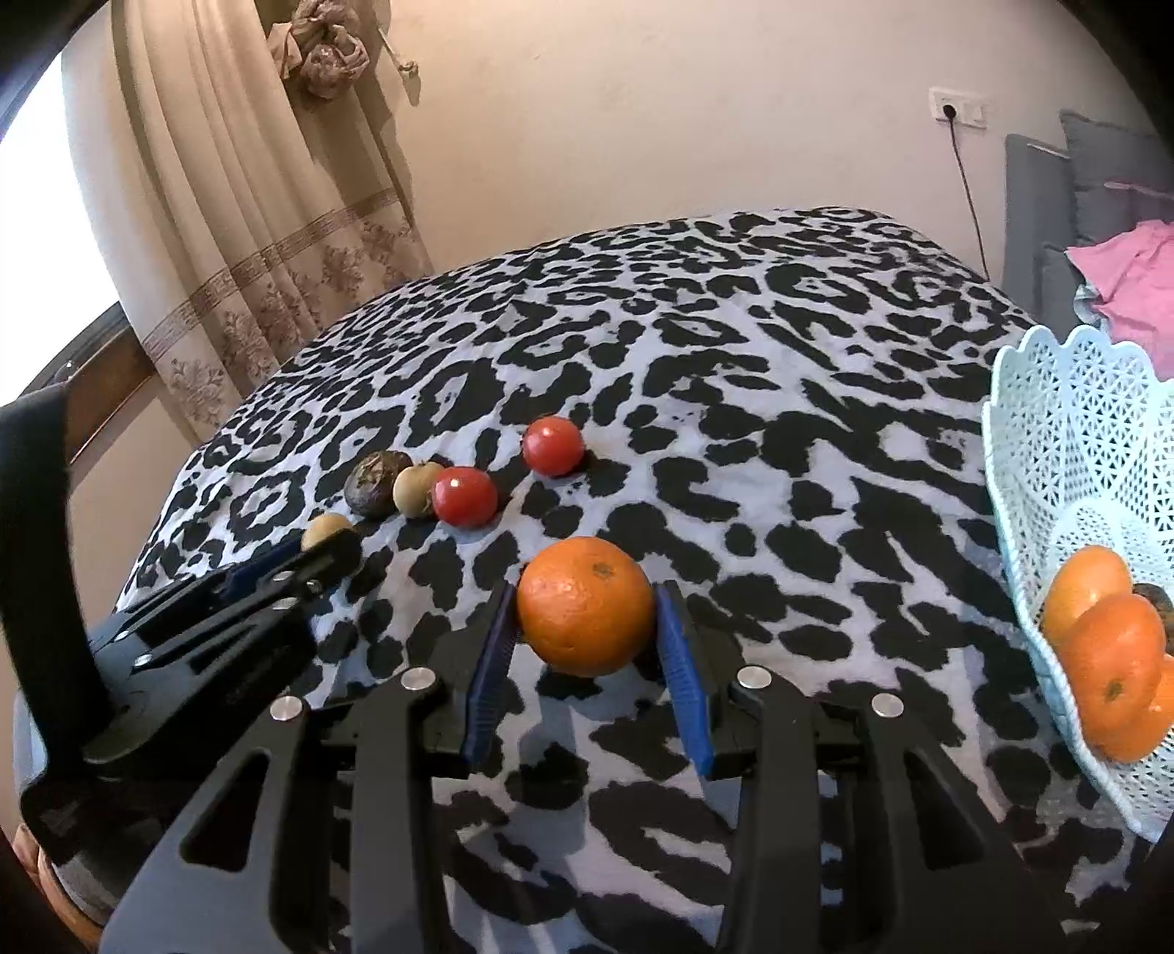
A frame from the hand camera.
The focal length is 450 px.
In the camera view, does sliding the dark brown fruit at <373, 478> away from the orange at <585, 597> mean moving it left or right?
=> left
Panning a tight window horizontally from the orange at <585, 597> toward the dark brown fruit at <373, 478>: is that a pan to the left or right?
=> left
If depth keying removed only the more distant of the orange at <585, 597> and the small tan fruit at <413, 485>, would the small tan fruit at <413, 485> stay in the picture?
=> no
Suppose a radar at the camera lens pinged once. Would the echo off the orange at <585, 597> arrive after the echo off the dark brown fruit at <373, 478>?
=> no
